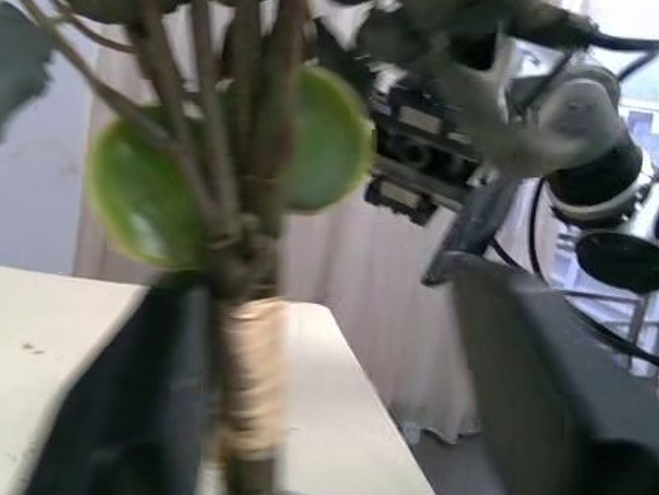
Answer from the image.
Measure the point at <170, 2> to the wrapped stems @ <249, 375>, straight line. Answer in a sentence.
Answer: Between the point at <170, 2> and the wrapped stems @ <249, 375>, the distance is 7.1 centimeters.
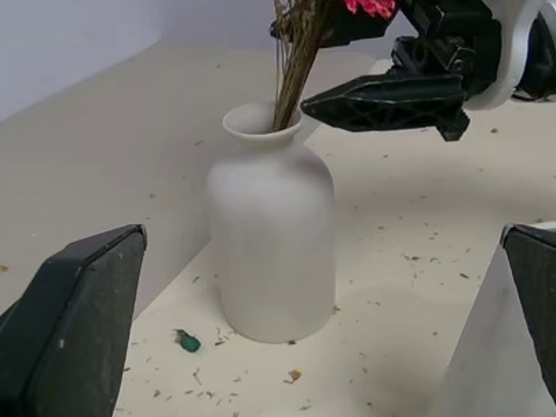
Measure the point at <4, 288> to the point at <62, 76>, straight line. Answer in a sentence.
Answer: Between the point at <4, 288> and the point at <62, 76>, the distance is 46.9 centimeters.
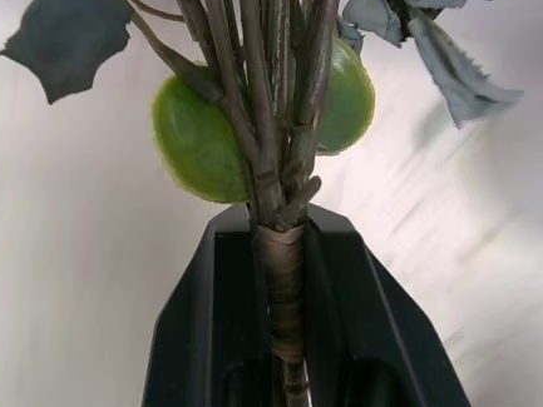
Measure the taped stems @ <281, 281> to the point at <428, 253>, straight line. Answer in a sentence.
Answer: Between the taped stems @ <281, 281> and the point at <428, 253>, the distance is 22.1 centimeters.
